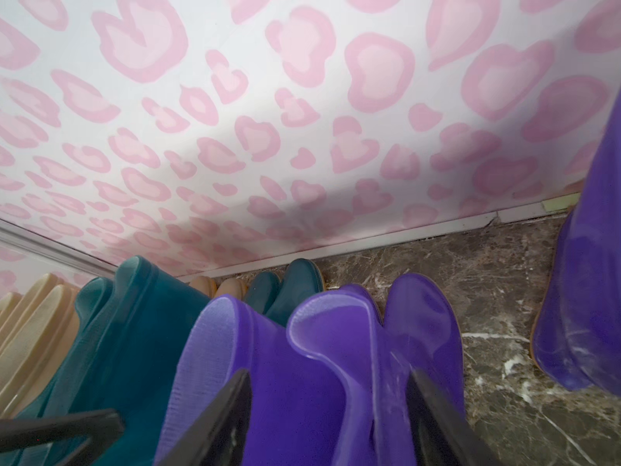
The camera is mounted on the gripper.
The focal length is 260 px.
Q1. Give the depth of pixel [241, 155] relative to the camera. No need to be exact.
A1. 362 mm

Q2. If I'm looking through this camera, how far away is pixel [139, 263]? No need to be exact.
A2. 241 mm

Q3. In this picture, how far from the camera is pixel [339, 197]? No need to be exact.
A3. 404 mm

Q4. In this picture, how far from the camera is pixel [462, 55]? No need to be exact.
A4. 230 mm

